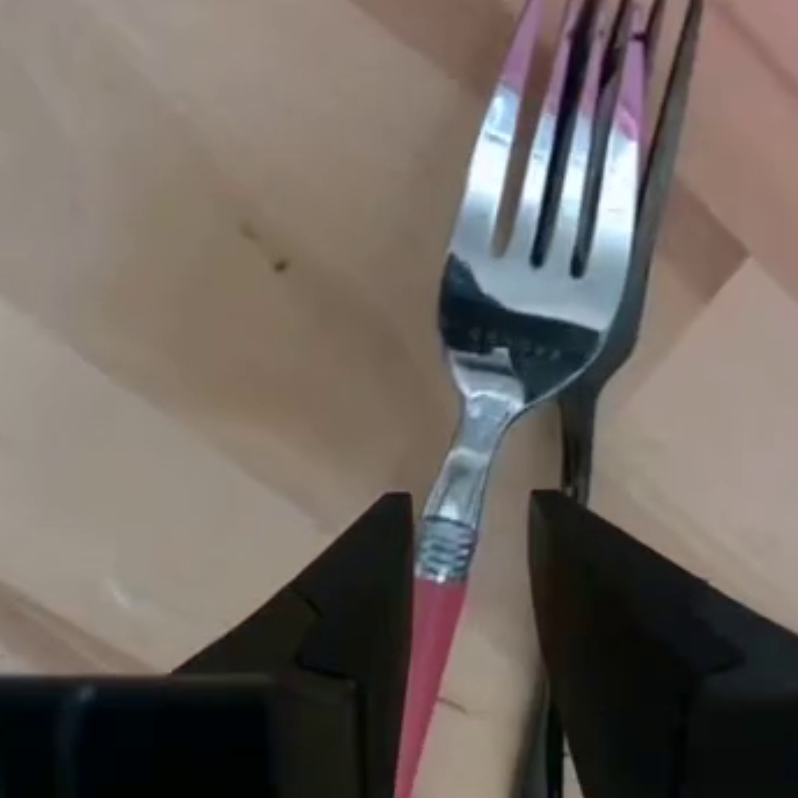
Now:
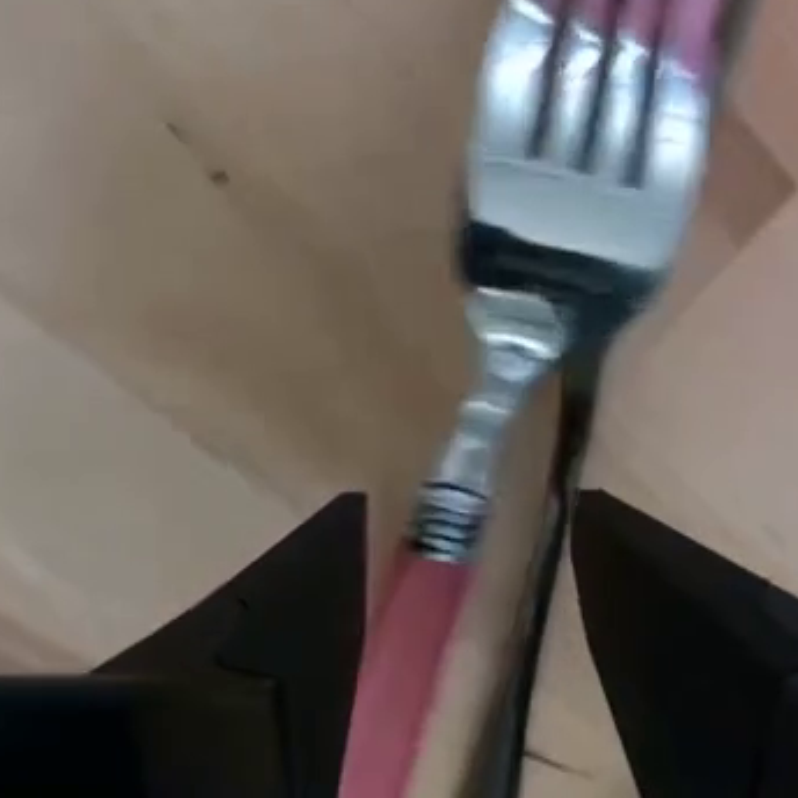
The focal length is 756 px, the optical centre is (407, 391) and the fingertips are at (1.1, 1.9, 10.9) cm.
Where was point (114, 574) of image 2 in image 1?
[188, 595]
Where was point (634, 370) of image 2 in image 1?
[624, 407]
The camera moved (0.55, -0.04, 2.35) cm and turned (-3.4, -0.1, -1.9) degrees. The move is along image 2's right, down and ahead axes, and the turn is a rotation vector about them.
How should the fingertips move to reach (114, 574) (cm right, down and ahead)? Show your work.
Match in image 1: (188, 595)
Lens distortion: small
Corrected for the turn = (188, 595) rotated by (3.4, 0.1, 1.9) degrees = (187, 540)
Shift in x = 187 - 114 = 73 px
Pixels from centre = 187 - 407 = -220 px
Depth = (focal length * move right - pixels from centre * move ahead) / shift = (756 * 0.55 - (-220) * 2.35) / 73 = (415.8 - (-517)) / 73 = 932.8 / 73 = 12.8 cm
Right of the camera = (x - centre x) * depth / focal length = (114 - 407) * 12.8 / 756 = -5.0 cm
Down from the camera = (y - centre y) * depth / focal length = (574 - 391) * 12.8 / 756 = 3.1 cm
Offset = (right, down, depth) - fingertips = (-5.0, 3.1, 12.8) - (1.1, 1.9, 10.9) = (-6.1, 1.2, 1.9) cm
Would the fingertips close on that exact spot? no
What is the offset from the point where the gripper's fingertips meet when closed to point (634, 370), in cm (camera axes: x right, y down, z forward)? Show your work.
Match in image 1: (624, 407)
Lens distortion: small, but the parallax is too slight for a reliable depth
Depth by eye: about 11.9 cm
Right of the camera = (x - centre x) * depth / focal length = (634 - 407) * 11.9 / 756 = 3.6 cm
Down from the camera = (y - centre y) * depth / focal length = (370 - 391) * 11.9 / 756 = -0.3 cm
Offset = (right, down, depth) - fingertips = (3.6, -0.3, 11.9) - (1.1, 1.9, 10.9) = (2.5, -2.2, 1.0) cm
Would the fingertips close on that exact spot? no
